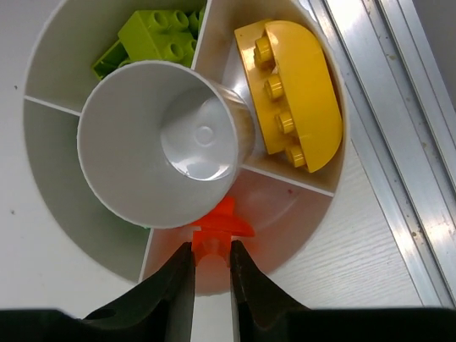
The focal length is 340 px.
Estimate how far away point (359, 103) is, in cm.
23.2
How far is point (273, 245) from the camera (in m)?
0.177
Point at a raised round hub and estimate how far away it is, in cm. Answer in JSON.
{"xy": [165, 144], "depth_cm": 21.6}
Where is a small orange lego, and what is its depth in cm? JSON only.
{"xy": [221, 225], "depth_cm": 16.1}
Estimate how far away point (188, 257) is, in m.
0.130
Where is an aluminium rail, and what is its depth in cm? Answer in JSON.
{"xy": [409, 169], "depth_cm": 23.8}
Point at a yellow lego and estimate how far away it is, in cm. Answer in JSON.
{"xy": [295, 94], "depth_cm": 13.8}
